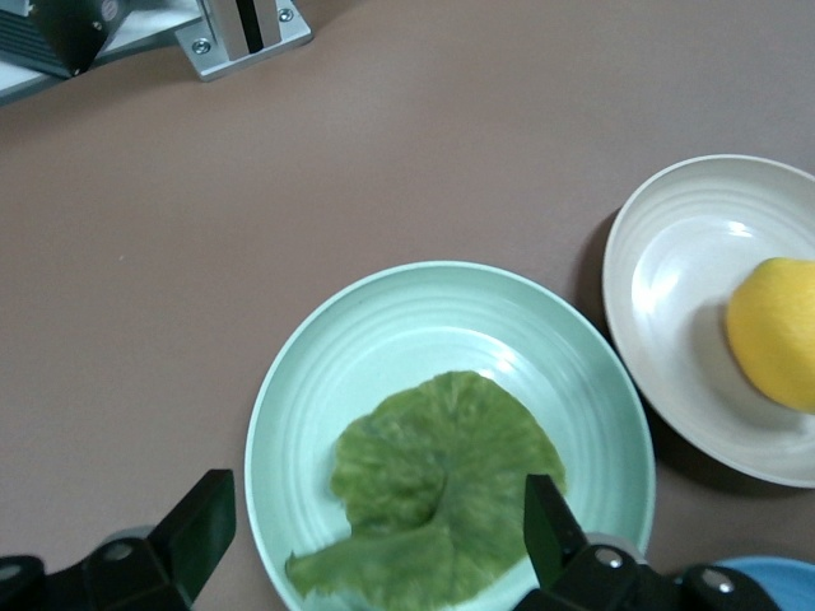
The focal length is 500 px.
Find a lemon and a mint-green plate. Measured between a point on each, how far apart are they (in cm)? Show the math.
Lemon: at (771, 308), depth ≈ 25.2 cm
Mint-green plate: at (411, 323), depth ≈ 27.4 cm
Offset across the image ≈ 18.5 cm
Depth offset = 27.4 - 25.2 = 2.2 cm
Distance = √(offset across the image² + depth offset²) = √(18.5² + 2.2²) = 18.6 cm
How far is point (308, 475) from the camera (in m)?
0.246
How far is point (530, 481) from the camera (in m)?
0.142
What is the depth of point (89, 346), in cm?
26.0
